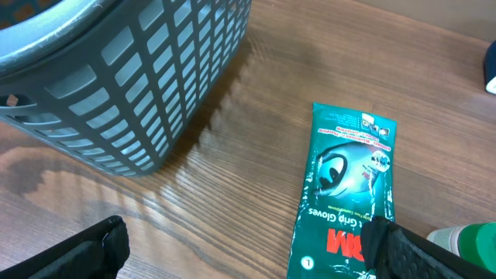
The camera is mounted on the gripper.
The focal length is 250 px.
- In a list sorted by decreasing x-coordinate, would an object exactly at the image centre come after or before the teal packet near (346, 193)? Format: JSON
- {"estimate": "after"}
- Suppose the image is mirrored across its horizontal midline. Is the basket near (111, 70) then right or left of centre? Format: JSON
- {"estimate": "left"}
